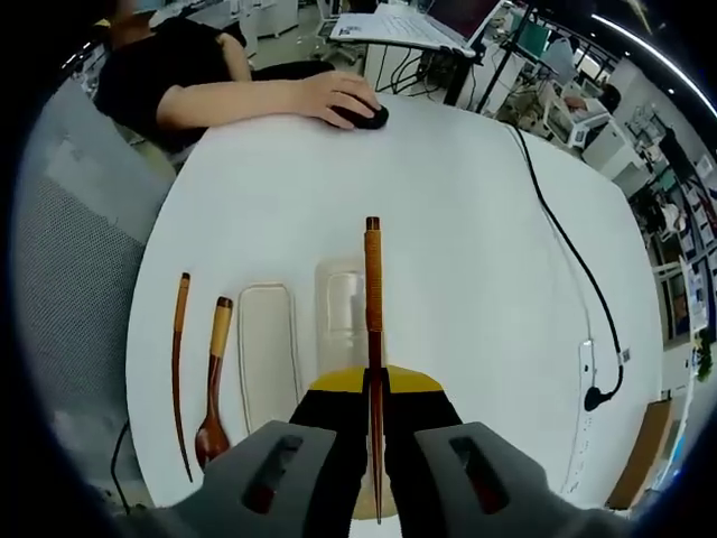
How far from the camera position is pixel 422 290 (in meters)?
0.22

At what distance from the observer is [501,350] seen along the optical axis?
0.20m

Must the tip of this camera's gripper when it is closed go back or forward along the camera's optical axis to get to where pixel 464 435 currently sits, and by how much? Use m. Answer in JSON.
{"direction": "back", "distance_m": 0.074}

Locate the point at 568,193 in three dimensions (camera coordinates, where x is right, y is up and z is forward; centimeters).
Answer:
(39.0, 13.6, 33.1)

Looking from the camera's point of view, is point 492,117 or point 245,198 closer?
point 245,198

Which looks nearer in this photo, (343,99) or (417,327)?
(417,327)

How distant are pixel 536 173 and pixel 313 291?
0.42 metres

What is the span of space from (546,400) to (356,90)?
0.46 meters

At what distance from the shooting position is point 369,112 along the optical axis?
0.903ft

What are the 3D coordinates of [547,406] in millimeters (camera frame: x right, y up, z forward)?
(205, -168, 178)

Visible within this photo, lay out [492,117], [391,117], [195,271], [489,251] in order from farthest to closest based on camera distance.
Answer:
[492,117]
[391,117]
[489,251]
[195,271]

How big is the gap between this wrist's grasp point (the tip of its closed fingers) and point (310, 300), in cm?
10.0

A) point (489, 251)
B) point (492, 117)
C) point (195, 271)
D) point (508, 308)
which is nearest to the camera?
point (195, 271)

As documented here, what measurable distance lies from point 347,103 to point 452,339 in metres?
0.31

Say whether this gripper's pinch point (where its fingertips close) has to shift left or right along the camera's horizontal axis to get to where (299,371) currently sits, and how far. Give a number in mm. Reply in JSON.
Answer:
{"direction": "left", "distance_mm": 70}

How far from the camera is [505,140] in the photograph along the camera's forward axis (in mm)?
355

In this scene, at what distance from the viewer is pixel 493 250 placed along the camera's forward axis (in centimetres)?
24.8

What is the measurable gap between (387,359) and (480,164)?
11.77 inches

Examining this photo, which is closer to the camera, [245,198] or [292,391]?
[292,391]

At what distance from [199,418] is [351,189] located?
290mm

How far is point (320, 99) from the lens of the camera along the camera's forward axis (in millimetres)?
273

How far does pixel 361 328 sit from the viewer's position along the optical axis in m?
0.19

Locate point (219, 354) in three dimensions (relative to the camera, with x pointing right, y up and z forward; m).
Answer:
(-0.134, -0.082, 0.166)

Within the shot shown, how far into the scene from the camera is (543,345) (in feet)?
0.68

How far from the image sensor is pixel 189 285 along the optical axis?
190 mm

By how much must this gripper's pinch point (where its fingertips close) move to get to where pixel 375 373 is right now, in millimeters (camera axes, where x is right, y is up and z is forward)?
(-9, -1, -17)

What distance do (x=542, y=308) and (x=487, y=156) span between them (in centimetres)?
24.6
